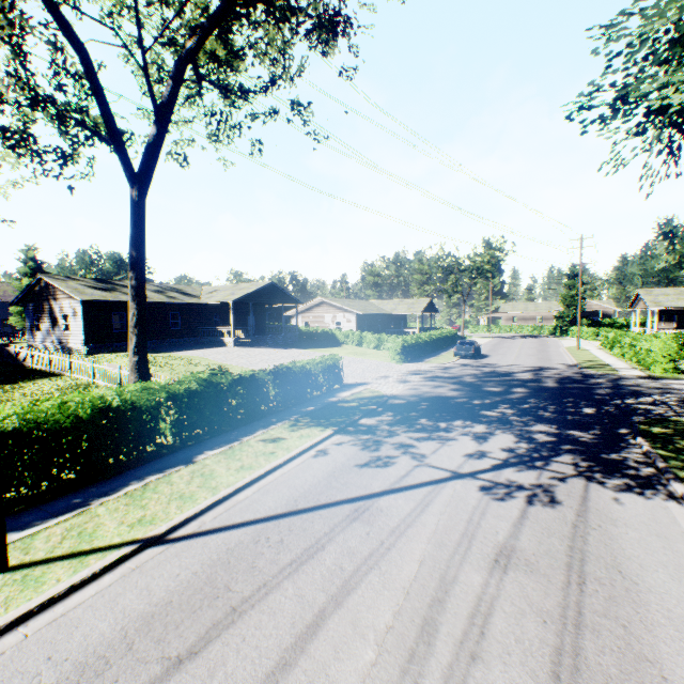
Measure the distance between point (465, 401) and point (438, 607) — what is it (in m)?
12.0

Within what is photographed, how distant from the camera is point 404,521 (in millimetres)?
6695

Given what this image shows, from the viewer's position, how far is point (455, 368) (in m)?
25.8

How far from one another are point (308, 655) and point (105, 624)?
278 centimetres

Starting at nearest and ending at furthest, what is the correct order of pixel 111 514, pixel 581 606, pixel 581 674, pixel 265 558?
pixel 581 674
pixel 581 606
pixel 265 558
pixel 111 514

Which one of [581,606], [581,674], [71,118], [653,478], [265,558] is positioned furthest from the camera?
[71,118]

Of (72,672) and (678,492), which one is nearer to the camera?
(72,672)

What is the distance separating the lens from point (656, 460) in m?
9.02

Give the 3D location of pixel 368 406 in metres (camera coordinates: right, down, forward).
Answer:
(1.14, 2.82, 14.89)

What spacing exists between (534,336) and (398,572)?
216 feet

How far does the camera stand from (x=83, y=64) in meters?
10.2

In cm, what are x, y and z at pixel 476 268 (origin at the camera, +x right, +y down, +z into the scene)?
(2158, -1178, 5503)

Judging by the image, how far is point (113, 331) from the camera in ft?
90.6

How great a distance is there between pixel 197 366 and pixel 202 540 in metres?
16.9

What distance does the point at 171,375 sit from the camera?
19.8m

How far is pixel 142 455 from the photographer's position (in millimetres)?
9711

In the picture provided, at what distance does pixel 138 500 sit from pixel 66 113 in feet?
39.9

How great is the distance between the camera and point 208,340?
111 ft

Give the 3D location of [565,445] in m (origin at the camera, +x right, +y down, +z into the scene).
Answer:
(6.82, 3.14, 10.42)

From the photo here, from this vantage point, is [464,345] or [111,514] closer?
[111,514]

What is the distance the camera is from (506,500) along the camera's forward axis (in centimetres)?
736

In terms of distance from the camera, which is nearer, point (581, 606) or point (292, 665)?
point (292, 665)

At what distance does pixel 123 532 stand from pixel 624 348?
3501 centimetres
